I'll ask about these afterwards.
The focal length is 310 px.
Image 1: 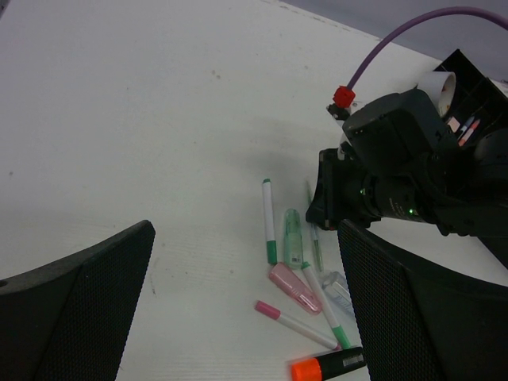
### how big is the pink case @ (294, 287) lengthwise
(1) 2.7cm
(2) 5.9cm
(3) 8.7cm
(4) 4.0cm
(3)

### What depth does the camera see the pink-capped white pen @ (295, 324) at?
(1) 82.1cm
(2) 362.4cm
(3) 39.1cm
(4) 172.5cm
(3)

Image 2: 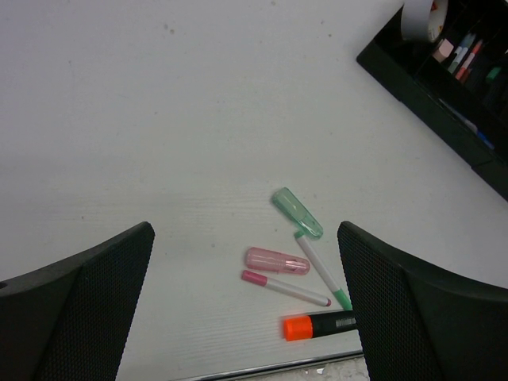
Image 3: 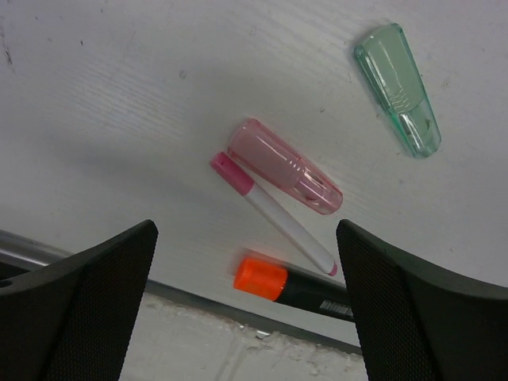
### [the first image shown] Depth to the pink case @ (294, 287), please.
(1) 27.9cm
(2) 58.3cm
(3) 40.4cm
(3)

